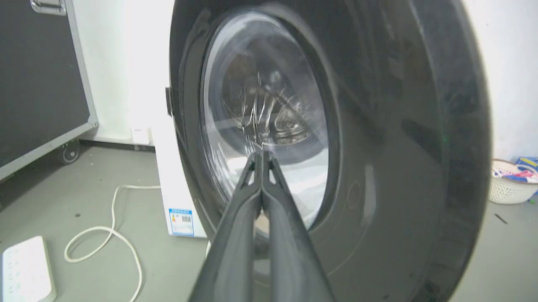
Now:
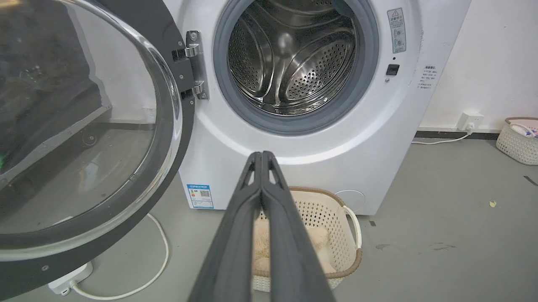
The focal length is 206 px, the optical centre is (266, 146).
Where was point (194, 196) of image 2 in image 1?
[175, 221]
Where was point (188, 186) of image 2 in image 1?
[170, 210]
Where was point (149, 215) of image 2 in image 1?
[124, 240]
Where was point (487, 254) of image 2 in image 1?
[464, 290]
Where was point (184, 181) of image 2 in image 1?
[166, 205]
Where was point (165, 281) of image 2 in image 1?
out of view
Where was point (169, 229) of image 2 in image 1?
[144, 255]
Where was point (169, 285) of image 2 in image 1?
out of view
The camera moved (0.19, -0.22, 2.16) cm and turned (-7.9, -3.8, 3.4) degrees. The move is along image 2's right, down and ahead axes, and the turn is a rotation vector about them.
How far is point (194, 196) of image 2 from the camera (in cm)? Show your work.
Match in image 1: (175, 221)
Lens distortion: small
With the camera's turn undone = (175, 221) rotated by (7.9, 3.8, -3.4) degrees = (198, 193)
Parallax in x = 198 − 194 = 4 px, too small to triangulate
Estimated depth ≈ 64.0 cm
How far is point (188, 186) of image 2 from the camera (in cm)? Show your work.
Match in image 1: (170, 210)
Lens distortion: small
With the camera's turn undone = (170, 210) rotated by (7.9, 3.8, -3.4) degrees = (192, 183)
Parallax in x = 192 − 188 = 4 px, too small to triangulate
Estimated depth ≈ 61.7 cm
